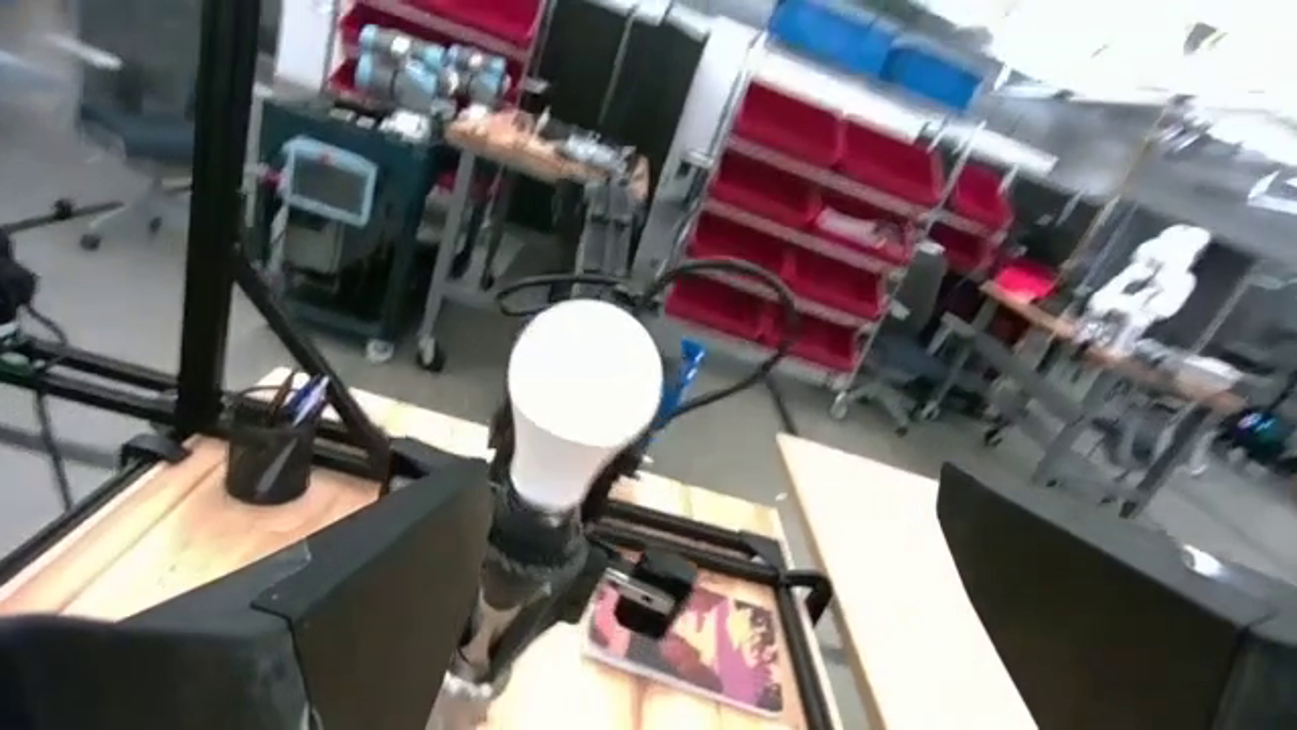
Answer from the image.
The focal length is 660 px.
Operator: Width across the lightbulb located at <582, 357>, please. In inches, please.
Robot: 2.1 inches
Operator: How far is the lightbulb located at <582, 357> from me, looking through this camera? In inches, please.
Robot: 9.6 inches
